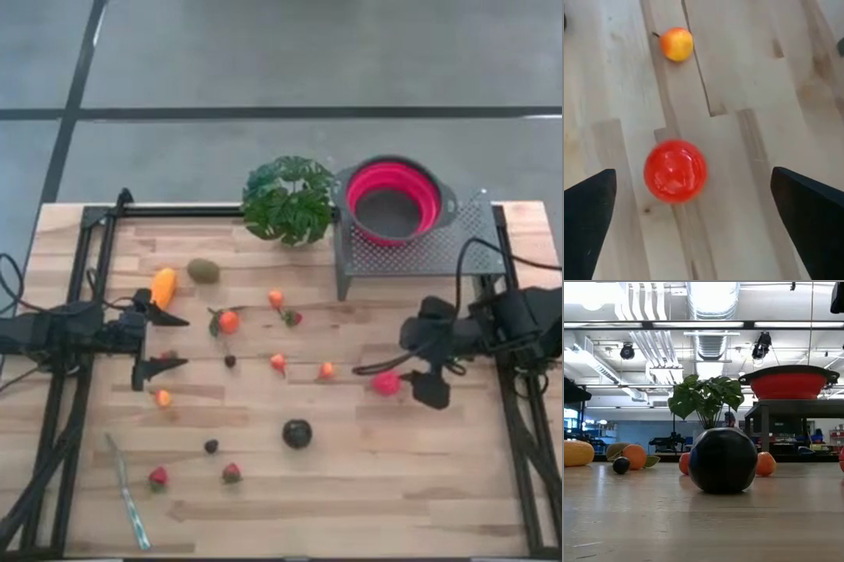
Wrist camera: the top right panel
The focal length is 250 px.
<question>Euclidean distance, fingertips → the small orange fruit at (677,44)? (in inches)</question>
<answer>Close to 7 inches.</answer>
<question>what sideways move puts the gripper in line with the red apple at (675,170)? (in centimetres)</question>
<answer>Probably 1 centimetre left.</answer>
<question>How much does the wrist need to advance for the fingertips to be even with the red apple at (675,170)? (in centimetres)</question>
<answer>9 centimetres.</answer>
